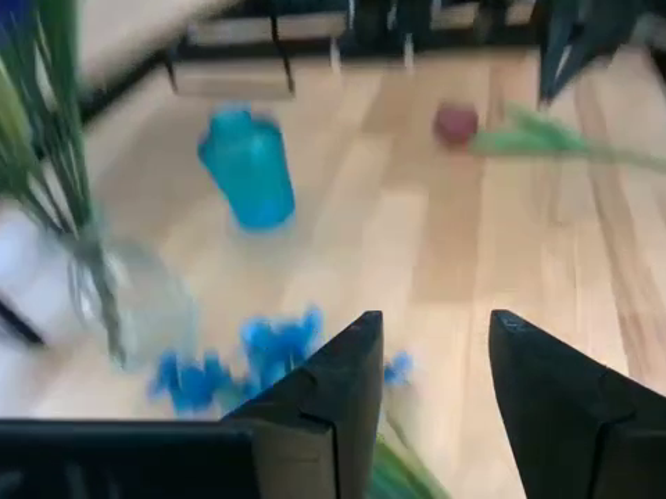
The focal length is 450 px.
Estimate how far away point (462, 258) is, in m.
0.353
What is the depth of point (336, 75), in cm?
62.5
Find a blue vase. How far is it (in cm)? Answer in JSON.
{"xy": [240, 147], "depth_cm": 35.3}
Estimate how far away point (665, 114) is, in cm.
46.0
